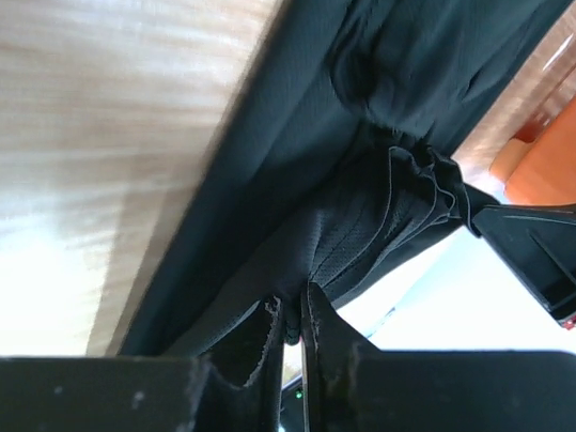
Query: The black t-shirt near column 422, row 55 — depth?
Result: It's about 133 millimeters away.
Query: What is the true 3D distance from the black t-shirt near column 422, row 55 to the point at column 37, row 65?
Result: They're about 107 millimeters apart.
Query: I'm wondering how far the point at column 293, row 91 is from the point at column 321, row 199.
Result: About 55 millimeters, straight-line.
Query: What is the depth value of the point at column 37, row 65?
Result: Its depth is about 85 millimeters.
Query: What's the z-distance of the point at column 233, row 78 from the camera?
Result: About 121 millimeters from the camera.
